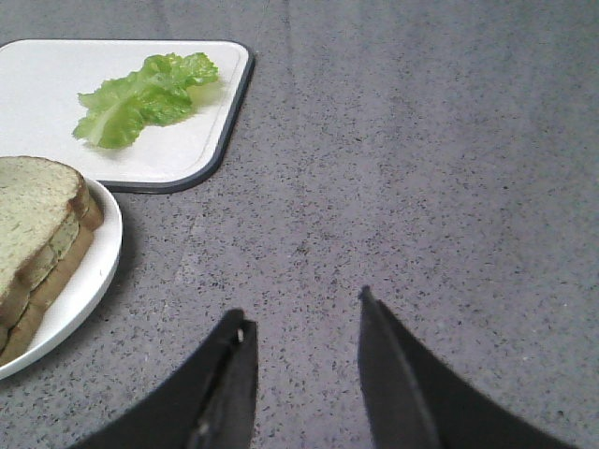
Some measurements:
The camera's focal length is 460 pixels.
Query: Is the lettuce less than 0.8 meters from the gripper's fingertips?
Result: Yes.
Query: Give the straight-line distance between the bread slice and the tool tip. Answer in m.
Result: About 0.253 meters straight-line.
